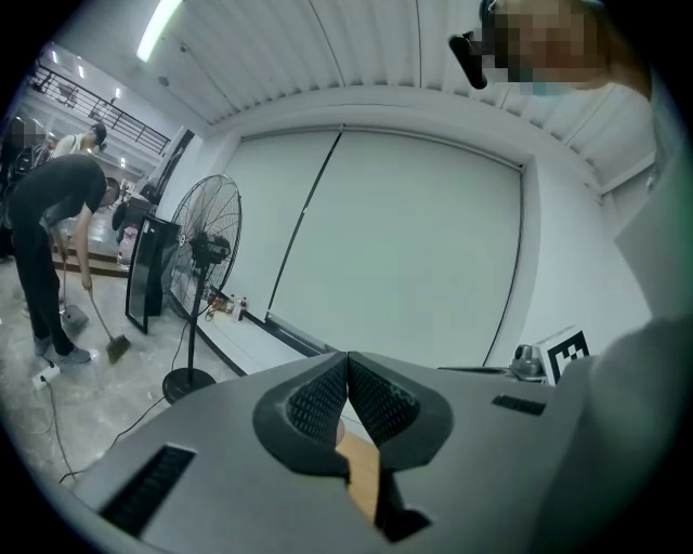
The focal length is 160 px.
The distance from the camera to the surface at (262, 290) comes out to 1.4 meters.
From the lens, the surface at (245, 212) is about 1.5 meters away.
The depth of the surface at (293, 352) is 1.3 meters.
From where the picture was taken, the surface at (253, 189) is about 1.6 meters away.
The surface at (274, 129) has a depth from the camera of 1.6 meters.
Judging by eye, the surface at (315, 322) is 1.2 meters from the camera.
